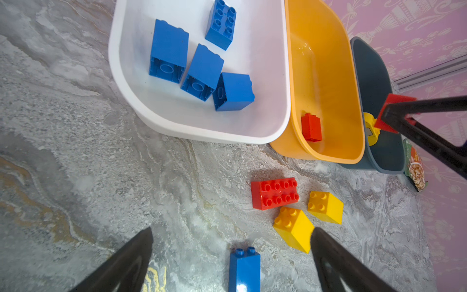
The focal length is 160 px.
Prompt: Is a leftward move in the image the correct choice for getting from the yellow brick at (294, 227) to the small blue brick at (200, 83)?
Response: Yes

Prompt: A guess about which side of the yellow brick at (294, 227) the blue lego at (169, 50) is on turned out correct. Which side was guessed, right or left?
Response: Left

